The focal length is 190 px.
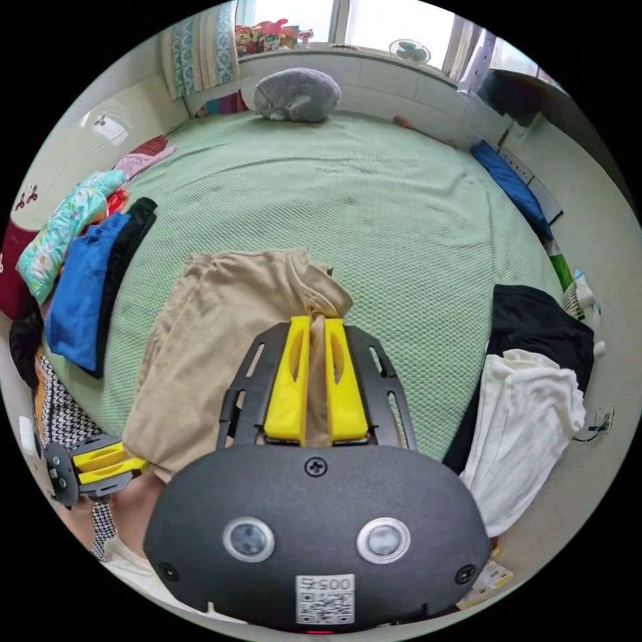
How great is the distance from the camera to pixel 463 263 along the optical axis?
28.4 cm

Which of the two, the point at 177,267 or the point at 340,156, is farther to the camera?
the point at 340,156

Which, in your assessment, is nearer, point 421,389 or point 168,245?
point 421,389

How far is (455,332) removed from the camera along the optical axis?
23.9 centimetres

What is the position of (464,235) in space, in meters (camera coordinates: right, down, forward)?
(0.312, -0.197, 0.312)

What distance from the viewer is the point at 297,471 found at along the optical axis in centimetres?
4.3

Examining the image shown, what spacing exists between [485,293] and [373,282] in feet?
0.745

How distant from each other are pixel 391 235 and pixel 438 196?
0.260 meters

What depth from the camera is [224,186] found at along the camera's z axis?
0.330 metres

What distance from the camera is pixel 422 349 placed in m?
0.230

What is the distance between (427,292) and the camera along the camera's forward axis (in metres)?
0.256

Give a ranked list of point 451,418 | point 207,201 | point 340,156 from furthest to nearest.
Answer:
point 340,156, point 207,201, point 451,418

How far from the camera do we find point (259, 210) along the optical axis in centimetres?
29.7

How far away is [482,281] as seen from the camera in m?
0.271

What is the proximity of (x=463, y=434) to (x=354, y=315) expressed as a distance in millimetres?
228

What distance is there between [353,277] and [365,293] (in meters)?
0.030

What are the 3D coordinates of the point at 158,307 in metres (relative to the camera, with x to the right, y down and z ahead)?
(-0.274, -0.028, 0.237)

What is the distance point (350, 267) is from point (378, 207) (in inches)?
6.57

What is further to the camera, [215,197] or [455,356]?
[215,197]

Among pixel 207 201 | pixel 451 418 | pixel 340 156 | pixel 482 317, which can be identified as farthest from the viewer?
pixel 340 156

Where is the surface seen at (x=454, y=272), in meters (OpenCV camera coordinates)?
(0.231, -0.091, 0.273)

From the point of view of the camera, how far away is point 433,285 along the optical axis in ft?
0.854

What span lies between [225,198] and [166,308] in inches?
10.32
